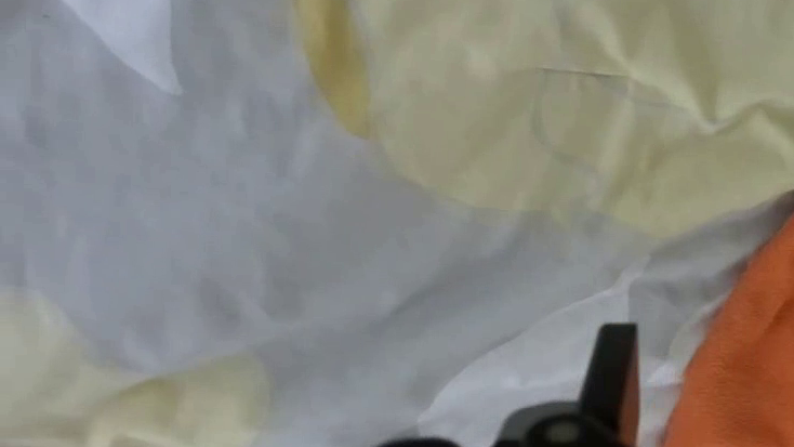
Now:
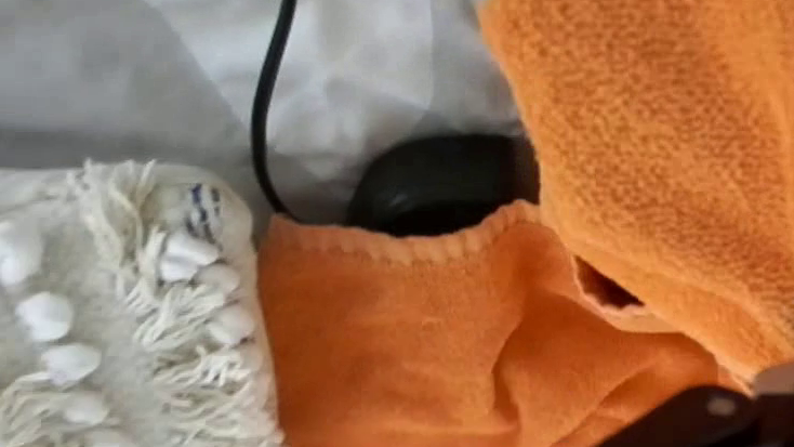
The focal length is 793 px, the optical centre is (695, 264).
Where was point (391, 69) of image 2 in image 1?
out of view
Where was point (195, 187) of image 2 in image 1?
out of view
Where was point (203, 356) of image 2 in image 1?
out of view
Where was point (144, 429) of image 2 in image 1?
out of view
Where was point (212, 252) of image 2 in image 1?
out of view
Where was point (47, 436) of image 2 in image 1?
out of view
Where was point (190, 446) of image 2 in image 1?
out of view
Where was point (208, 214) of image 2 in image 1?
out of view
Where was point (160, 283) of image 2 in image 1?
out of view
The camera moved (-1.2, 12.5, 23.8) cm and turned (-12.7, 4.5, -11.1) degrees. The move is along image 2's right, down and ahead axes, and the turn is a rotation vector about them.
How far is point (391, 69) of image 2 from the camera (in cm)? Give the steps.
Same point in image 1: out of view, so can't triangulate
Estimated depth ≈ 30.7 cm
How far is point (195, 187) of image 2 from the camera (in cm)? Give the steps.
Same point in image 1: out of view, so can't triangulate
Estimated depth ≈ 24.7 cm
